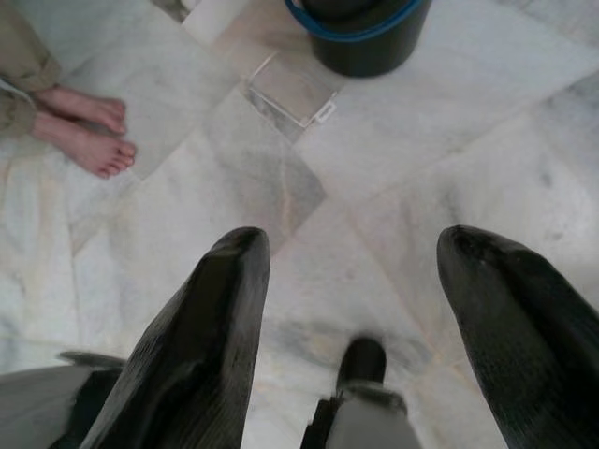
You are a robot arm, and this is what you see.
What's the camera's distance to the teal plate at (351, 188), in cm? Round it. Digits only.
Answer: Teal plate not found
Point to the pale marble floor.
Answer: (449, 187)
